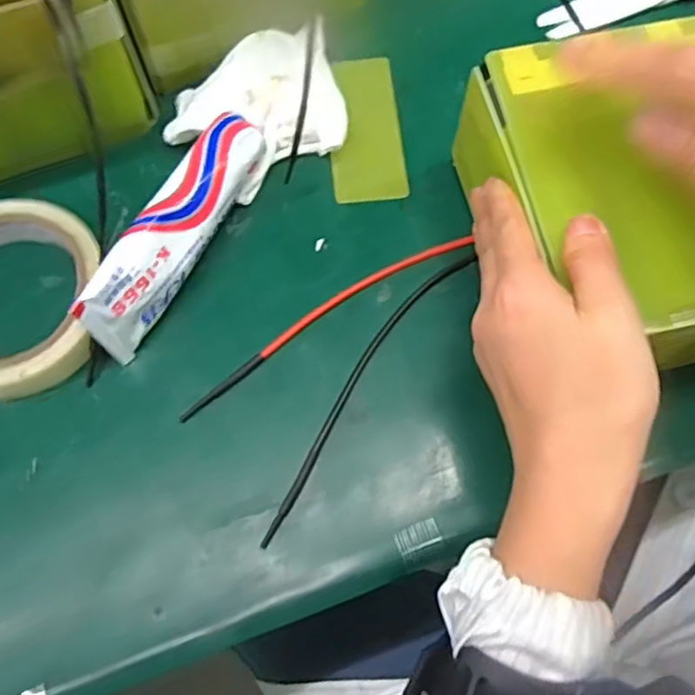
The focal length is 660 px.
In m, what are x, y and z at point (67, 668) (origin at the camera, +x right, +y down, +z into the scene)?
(-0.117, 0.135, 0.277)

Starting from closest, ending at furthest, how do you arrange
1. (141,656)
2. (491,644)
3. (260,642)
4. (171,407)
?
(491,644) < (141,656) < (171,407) < (260,642)

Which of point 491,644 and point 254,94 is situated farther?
point 254,94

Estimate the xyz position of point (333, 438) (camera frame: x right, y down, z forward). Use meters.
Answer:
(-0.006, 0.044, 0.314)

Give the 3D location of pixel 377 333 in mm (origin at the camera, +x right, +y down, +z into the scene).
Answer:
(15, -7, 335)

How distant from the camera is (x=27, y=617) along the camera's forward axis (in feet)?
0.936

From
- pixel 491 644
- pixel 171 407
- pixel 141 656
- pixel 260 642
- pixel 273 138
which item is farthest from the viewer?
pixel 260 642

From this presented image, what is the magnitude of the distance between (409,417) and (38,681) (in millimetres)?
196

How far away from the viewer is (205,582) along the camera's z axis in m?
0.289

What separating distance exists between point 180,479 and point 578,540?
17.7cm

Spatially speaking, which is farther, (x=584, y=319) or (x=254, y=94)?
(x=254, y=94)

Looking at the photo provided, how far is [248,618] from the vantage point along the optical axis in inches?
11.00

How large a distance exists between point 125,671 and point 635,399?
23.1 centimetres

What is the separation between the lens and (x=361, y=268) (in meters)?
0.351

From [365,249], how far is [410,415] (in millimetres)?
95

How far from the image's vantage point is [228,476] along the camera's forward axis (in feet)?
1.015

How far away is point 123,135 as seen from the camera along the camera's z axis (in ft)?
1.224

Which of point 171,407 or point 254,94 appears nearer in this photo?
point 171,407

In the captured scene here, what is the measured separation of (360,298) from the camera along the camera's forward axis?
34.1 centimetres

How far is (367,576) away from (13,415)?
0.186m

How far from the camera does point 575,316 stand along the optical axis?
9.31 inches

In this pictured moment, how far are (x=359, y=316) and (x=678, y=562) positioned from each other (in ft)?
0.936

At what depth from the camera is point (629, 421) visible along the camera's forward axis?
228 millimetres
